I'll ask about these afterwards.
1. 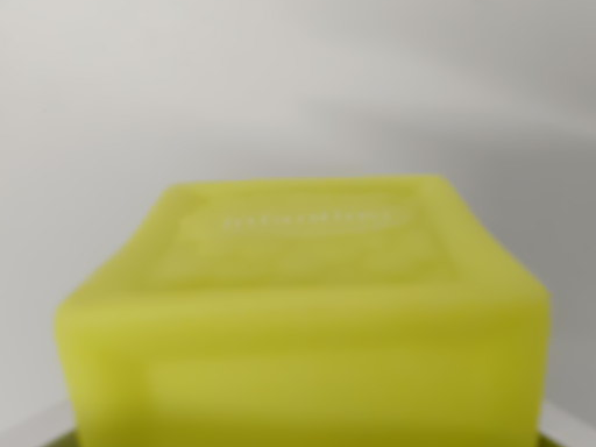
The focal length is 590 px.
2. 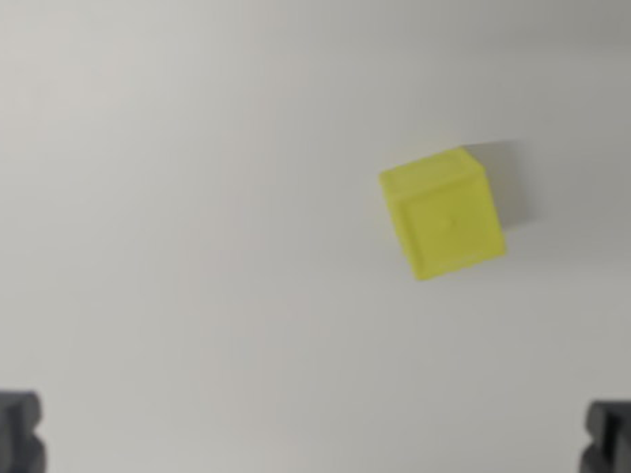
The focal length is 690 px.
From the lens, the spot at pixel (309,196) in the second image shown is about 43 centimetres away.
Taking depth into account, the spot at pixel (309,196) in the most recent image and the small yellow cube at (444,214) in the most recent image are 9 centimetres apart.
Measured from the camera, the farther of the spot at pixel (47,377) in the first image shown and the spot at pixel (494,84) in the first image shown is the spot at pixel (47,377) in the first image shown.
